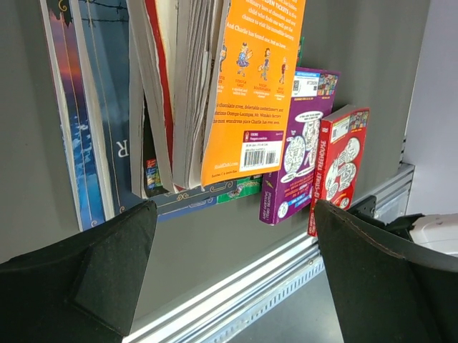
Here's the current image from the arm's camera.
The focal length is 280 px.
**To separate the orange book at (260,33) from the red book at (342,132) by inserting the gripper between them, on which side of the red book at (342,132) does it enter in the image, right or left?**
Left

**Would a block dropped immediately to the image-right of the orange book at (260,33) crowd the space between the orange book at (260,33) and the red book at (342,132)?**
Yes

